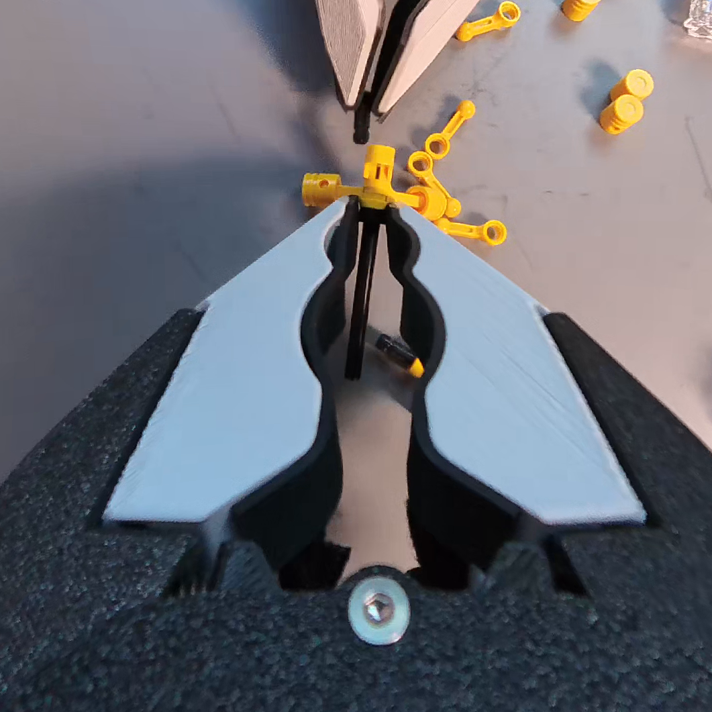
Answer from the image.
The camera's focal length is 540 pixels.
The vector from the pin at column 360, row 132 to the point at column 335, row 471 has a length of 4.0 inches.
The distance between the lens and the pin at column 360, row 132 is 5.6 inches.
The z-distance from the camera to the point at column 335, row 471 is 3.1 inches.
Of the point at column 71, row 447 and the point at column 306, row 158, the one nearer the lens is the point at column 71, row 447.
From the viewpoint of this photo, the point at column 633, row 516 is 2.6 inches away.
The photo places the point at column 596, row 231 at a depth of 6.6 inches.
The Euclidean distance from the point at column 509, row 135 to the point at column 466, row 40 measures 1.4 inches.
